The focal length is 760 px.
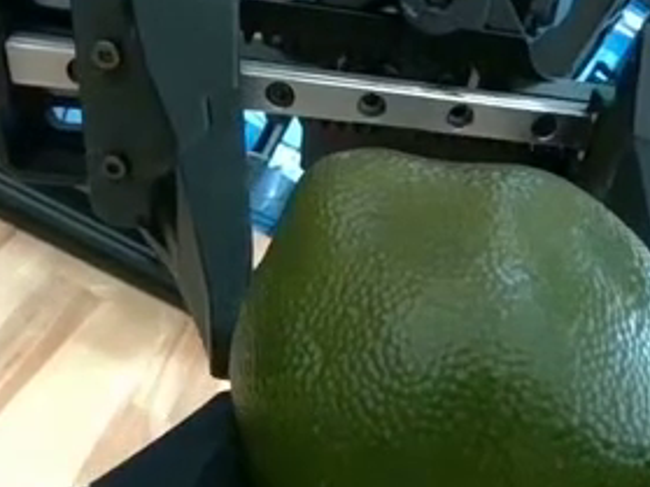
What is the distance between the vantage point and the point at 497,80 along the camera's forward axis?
17.5 cm

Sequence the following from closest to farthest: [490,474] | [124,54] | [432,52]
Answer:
[490,474] → [124,54] → [432,52]

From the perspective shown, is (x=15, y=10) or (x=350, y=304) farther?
(x=15, y=10)

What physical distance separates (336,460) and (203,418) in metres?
0.02

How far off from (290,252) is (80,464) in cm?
31.2

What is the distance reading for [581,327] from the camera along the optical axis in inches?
3.21

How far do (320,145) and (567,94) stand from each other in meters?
0.06

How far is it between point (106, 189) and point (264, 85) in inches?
1.54

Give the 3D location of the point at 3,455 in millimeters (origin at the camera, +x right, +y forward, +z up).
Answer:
(-142, 353, -95)

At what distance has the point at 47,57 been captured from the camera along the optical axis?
0.541ft

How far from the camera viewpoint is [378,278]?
0.09 meters

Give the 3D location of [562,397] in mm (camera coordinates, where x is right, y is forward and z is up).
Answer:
(25, 78, -16)

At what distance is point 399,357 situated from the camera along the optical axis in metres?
0.08

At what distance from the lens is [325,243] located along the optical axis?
91 millimetres

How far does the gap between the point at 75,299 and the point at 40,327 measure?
43mm

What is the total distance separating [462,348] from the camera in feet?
0.26

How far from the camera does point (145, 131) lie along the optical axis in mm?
147

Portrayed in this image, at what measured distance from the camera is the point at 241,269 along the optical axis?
129 millimetres

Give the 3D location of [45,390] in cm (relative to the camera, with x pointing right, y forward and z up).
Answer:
(-14.1, 40.2, -7.5)

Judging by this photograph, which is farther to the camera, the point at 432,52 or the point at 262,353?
the point at 432,52

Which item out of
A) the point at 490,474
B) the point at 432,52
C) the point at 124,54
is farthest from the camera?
the point at 432,52

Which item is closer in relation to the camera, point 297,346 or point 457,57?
point 297,346

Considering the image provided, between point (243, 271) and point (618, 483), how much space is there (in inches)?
2.82
